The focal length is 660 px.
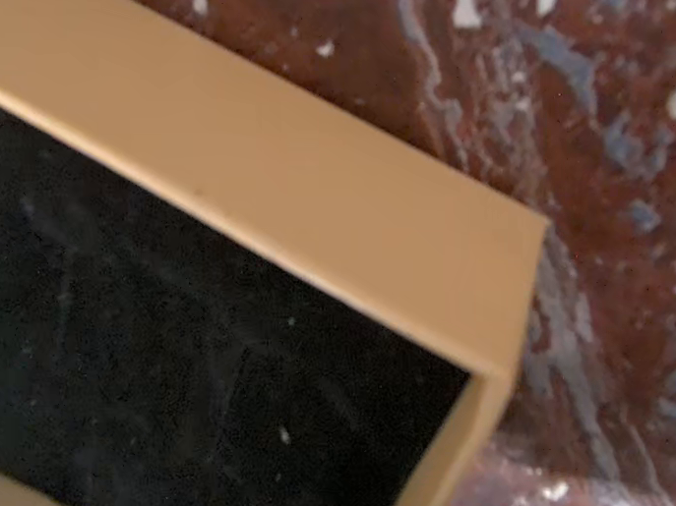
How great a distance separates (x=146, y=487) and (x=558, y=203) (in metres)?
0.08

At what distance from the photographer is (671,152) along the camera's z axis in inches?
2.97

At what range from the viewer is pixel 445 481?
0.246ft

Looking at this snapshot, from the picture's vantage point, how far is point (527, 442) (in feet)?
0.35

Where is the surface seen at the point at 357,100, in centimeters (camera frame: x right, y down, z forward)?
(0.3, -2.0, 8.9)

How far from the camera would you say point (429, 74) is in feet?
0.27

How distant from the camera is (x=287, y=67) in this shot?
0.09 metres

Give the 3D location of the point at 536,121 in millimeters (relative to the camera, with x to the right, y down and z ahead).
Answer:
(25, -16, 80)

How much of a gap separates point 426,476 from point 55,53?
0.211 feet

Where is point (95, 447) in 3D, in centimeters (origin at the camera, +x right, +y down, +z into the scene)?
(-3.8, 2.8, 11.5)

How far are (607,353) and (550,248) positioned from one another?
17 millimetres

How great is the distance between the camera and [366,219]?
0.07 meters

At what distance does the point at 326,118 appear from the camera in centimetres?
8.7

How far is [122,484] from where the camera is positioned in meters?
0.12

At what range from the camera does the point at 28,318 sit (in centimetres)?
10.4
